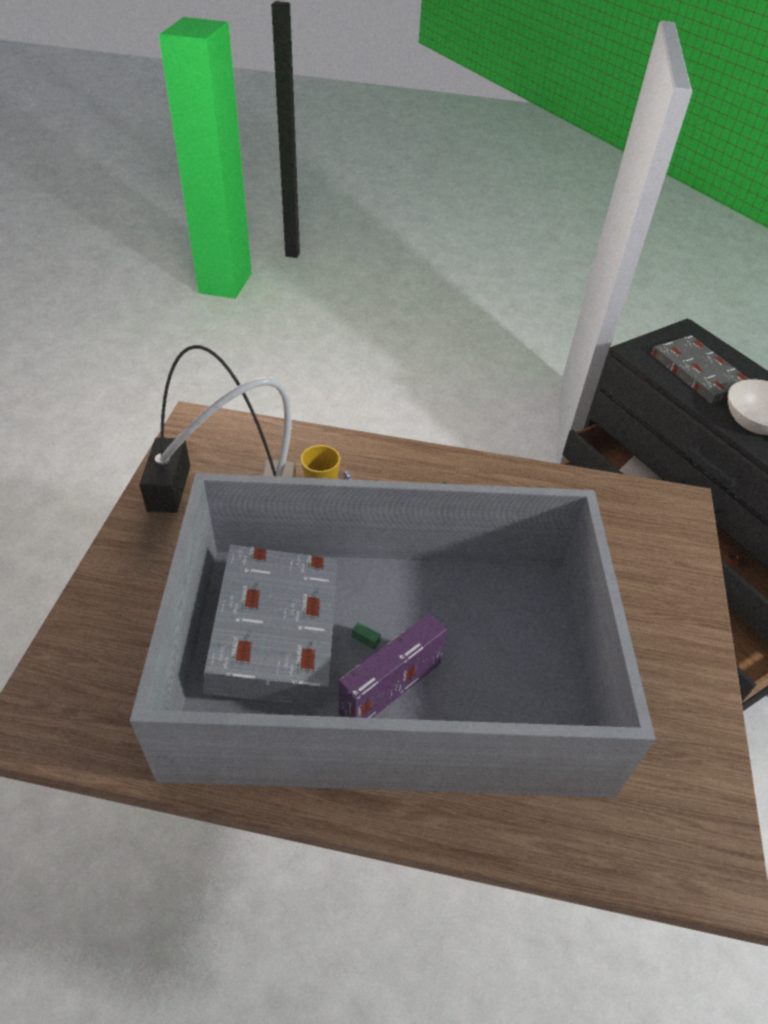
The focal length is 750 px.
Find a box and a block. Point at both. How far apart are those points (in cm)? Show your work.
Box: pixel (392, 670), depth ≈ 98.7 cm
Block: pixel (366, 635), depth ≈ 110.7 cm
Offset across the image ≈ 4.6 cm
Depth offset = 110.7 − 98.7 = 12.0 cm
Straight-line distance = √(offset across the image² + depth offset²) = √(4.6² + 12.0²) = 12.9 cm
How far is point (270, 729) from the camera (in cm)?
85.4
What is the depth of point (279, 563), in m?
1.127
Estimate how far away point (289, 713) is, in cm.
103.9
